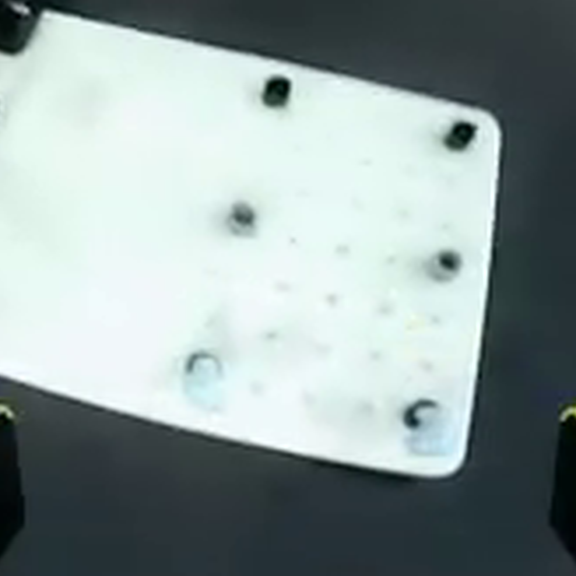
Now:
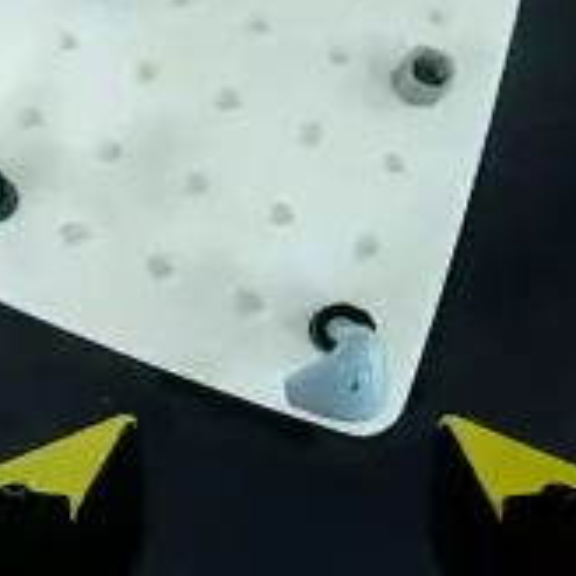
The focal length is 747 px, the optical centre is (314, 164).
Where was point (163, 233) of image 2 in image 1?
[309, 379]
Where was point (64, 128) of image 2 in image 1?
[238, 326]
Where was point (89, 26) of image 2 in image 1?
[241, 262]
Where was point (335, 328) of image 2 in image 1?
[419, 413]
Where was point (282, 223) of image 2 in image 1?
[376, 360]
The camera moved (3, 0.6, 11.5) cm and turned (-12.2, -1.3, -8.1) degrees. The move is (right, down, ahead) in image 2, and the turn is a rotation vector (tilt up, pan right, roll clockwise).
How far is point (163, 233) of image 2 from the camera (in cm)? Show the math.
Match in image 1: (309, 379)
Lens distortion: too large to triangulate
Depth by eye ≈ 15.8 cm
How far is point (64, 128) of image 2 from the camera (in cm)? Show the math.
Match in image 1: (238, 326)
Lens distortion: too large to triangulate
Depth by eye ≈ 16.0 cm
